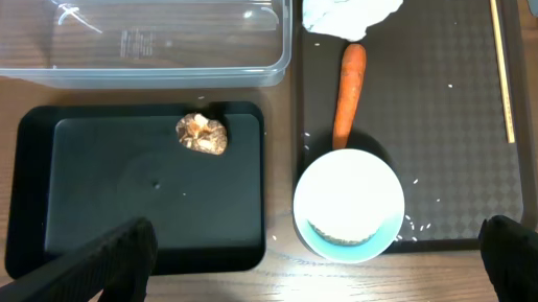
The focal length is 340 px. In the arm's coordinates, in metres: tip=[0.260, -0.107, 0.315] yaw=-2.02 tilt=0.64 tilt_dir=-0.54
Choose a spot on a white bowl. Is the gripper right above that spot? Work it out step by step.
White bowl: pixel (342, 164)
Spot straight below the gripper: (300, 190)
Error right in the image ≈ 0.045 m
Error up in the image ≈ 0.028 m
Image right, in the arm's axes = (cos(yaw), sin(yaw)) = (cos(-2.02), sin(-2.02)) = (-0.434, -0.901)
Image up, in the arm's axes = (-sin(yaw), cos(yaw)) = (0.901, -0.434)
Move = error right × image right + error up × image up = 0.045 × (-0.434, -0.901) + 0.028 × (0.901, -0.434) = (0.006, -0.053) m
Goal = tip + move = (0.260, -0.107) + (0.006, -0.053) = (0.266, -0.160) m
Length of the move = √(0.006² + (-0.053)²) = 0.053 m
Lined up (within 0.02 m)? 0.053 ≥ 0.02, so no
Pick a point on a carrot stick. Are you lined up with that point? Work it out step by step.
Carrot stick: pixel (353, 65)
Spot straight below the gripper: (300, 190)
Error right in the image ≈ 0.061 m
Error up in the image ≈ 0.147 m
Image right, in the arm's axes = (cos(yaw), sin(yaw)) = (cos(-2.02), sin(-2.02)) = (-0.434, -0.901)
Image up, in the arm's axes = (-sin(yaw), cos(yaw)) = (0.901, -0.434)
Move = error right × image right + error up × image up = 0.061 × (-0.434, -0.901) + 0.147 × (0.901, -0.434) = (0.106, -0.119) m
Goal = tip + move = (0.260, -0.107) + (0.106, -0.119) = (0.366, -0.226) m
Length of the move = √(0.106² + (-0.119)²) = 0.159 m
Lined up (within 0.02 m)? 0.159 ≥ 0.02, so no
